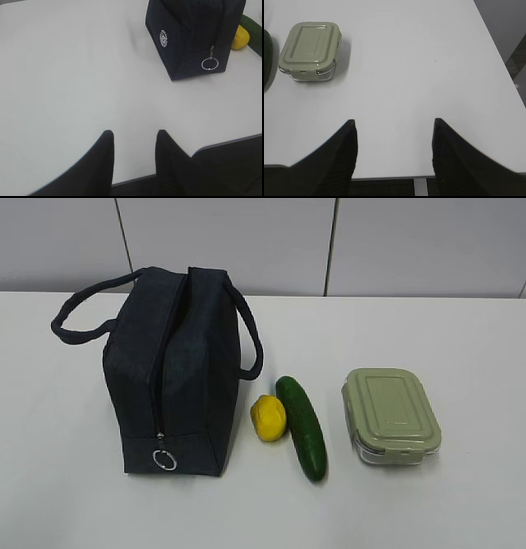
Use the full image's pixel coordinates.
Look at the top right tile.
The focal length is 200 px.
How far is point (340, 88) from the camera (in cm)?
41.2
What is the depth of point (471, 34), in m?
0.538
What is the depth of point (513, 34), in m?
1.014
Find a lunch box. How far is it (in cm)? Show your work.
Position in the image: (310, 49)
Endpoints: (284, 45), (337, 56)
Apparent span = √((337 - 284)² + (56 - 45)²) = 54 px
Real span ≈ 10.1 cm
Distance from the camera = focal length · real span / apparent span = 200 · 10.1 / 54 = 37.4 cm
